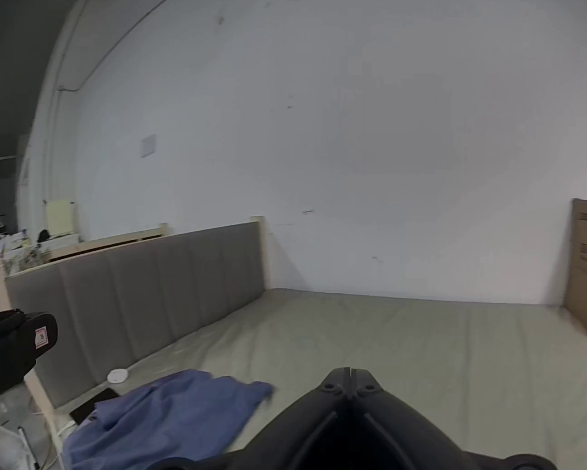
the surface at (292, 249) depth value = 131.6 centimeters
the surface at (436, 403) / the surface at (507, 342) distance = 38.3 centimeters
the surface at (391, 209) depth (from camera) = 106.1 centimeters
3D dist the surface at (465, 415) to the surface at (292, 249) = 106.8 centimeters
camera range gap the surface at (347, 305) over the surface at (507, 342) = 48.1 centimeters
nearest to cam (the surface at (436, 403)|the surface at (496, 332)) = the surface at (436, 403)
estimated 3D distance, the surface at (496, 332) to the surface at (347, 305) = 59.8 centimeters
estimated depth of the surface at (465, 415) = 34.1 centimeters
